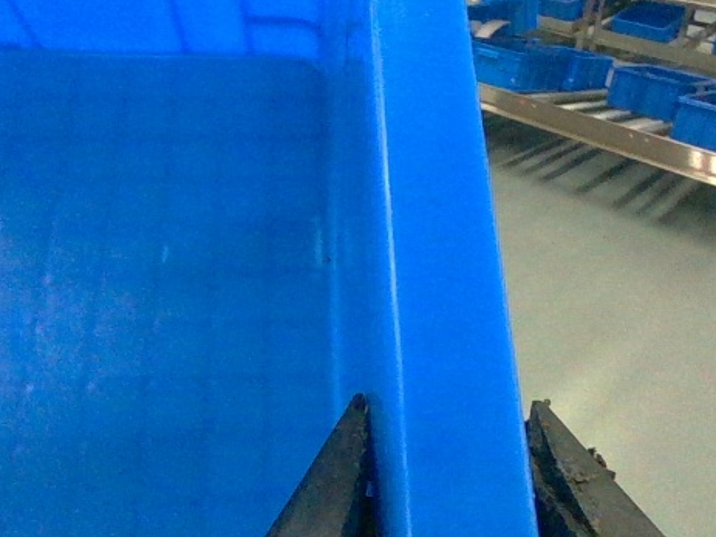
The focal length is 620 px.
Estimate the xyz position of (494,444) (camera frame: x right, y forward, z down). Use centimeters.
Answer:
(1.6, 7.4, 2.1)

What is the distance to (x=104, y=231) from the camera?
0.245 meters

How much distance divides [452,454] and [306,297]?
0.573 feet

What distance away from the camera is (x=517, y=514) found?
0.071 meters

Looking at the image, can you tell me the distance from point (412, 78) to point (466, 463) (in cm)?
5.3

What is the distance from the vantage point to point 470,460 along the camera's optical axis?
73mm

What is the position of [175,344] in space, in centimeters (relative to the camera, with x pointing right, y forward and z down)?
(-6.5, 22.7, 2.7)

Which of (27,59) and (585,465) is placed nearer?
(585,465)

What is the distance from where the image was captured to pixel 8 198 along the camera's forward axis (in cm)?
25.4

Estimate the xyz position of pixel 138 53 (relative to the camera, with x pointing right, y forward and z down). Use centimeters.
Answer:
(-9.7, 27.8, -9.5)

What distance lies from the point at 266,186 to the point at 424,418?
0.197m

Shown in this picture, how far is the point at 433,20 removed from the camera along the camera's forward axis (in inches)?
3.73

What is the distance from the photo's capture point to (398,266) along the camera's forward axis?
8.1cm

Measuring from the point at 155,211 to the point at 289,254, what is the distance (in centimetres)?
5.5

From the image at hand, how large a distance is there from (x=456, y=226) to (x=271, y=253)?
0.174 meters

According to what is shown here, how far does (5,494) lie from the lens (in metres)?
0.215

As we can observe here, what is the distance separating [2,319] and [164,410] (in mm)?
73

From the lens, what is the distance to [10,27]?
0.272 metres

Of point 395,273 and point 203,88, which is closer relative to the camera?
point 395,273

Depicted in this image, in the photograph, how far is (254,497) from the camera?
217 mm
